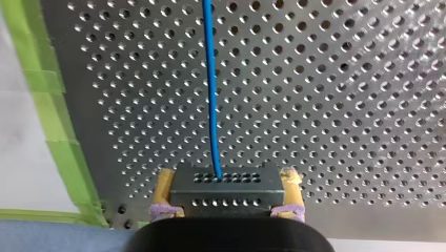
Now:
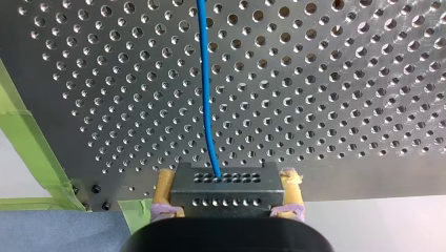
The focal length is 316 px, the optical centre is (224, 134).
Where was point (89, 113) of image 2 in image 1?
[128, 146]
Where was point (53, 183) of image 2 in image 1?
[83, 201]
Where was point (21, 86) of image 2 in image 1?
[73, 118]
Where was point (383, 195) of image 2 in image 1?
[378, 239]
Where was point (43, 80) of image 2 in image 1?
[94, 115]
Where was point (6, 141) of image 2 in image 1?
[50, 161]
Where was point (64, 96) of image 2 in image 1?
[109, 129]
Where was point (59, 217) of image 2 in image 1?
[81, 231]
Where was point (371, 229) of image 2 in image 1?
out of view
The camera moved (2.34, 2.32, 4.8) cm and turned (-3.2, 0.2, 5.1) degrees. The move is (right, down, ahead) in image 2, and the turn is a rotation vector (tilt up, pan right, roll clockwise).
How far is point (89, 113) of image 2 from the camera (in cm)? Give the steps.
In image 1: (128, 146)
Lens distortion: small
Corrected for the turn = (128, 146) rotated by (3.2, -0.2, -5.1) degrees = (128, 137)
Shift in x = 128 − 89 = 39 px
Pixels from centre = 128 − 224 = -96 px
Depth = (focal length × move right − pixels from centre × move ahead) ÷ shift = (316 × 2.34 − (-96) × 4.8) ÷ 39 = (739.44 − (-460.8)) ÷ 39 = 1200.24 ÷ 39 = 30.8 cm
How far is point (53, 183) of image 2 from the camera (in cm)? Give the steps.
In image 1: (83, 201)
Lens distortion: small
Corrected for the turn = (83, 201) rotated by (3.2, -0.2, -5.1) degrees = (89, 195)
Shift in x = 89 − 53 = 36 px
Pixels from centre = 89 − 224 = -135 px
Depth = (focal length × move right − pixels from centre × move ahead) ÷ shift = (316 × 2.34 − (-135) × 4.8) ÷ 36 = (739.44 − (-648)) ÷ 36 = 1387.44 ÷ 36 = 38.5 cm
